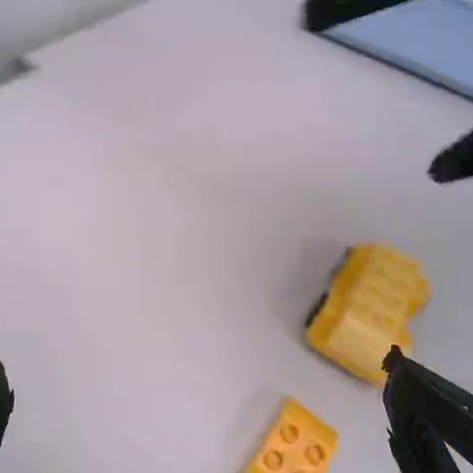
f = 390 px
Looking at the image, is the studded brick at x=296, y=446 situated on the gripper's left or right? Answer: I'm going with right.
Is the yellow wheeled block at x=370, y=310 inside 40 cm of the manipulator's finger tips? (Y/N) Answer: Y
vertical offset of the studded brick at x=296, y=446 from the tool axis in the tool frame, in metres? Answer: Go 0.113 m down.
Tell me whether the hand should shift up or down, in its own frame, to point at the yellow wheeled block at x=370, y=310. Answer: It's down.
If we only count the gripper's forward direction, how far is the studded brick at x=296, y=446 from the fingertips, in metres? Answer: Looks like 0.062 m.
